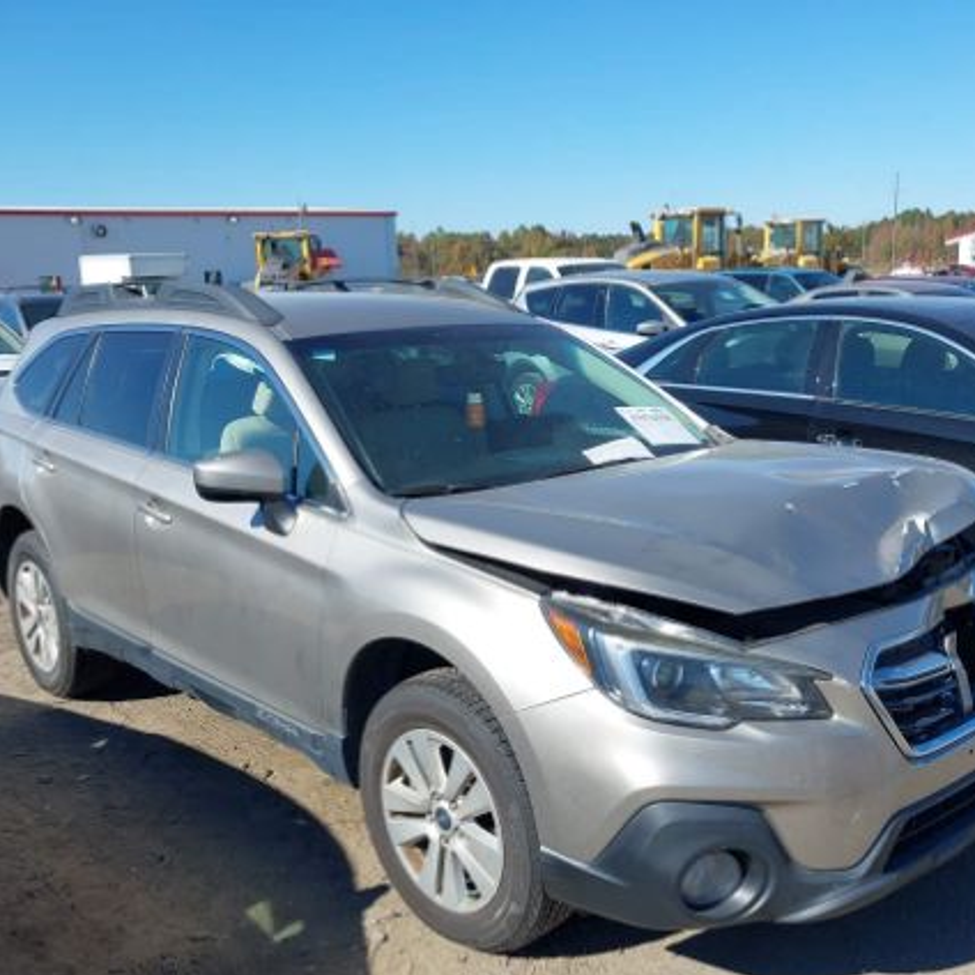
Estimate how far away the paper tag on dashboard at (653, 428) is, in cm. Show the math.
Edges: (616, 408), (700, 441)
Real size ≈ 32.2 cm
Size in the image = √((700 − 616)² + (441 − 408)²) = 90 px
Focal length ≈ 1230 px
Depth = focal length × real size / size in the image = 1230 × 32.2 / 90 = 440.1 cm
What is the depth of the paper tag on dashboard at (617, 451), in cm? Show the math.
Edges: (582, 455), (646, 446)
Real size ≈ 21.5 cm
Size in the image = √((646 − 582)² + (455 − 446)²) = 65 px
Depth = focal length × real size / size in the image = 1230 × 21.5 / 65 = 406.8 cm
